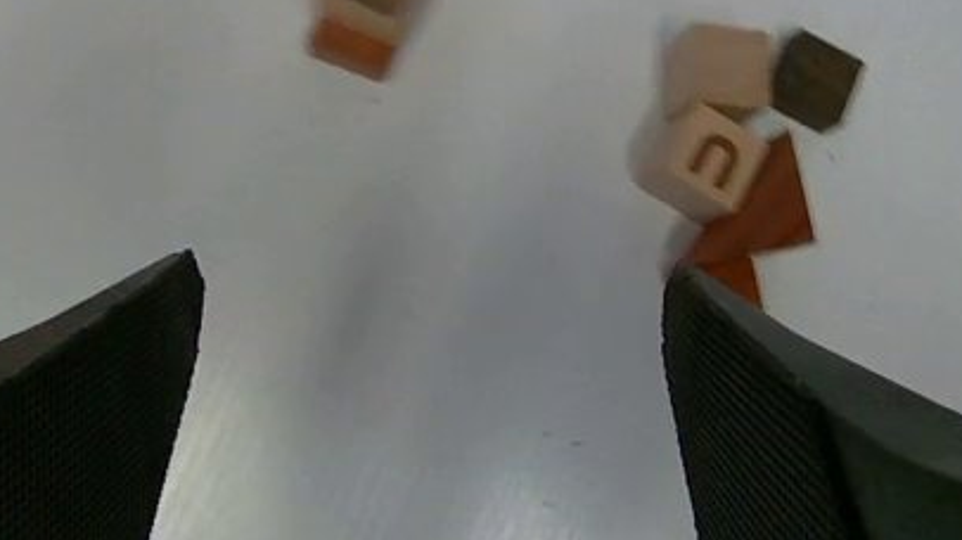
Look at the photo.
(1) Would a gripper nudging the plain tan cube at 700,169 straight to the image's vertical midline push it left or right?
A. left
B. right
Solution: A. left
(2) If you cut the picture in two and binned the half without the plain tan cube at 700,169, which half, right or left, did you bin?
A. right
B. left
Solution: B. left
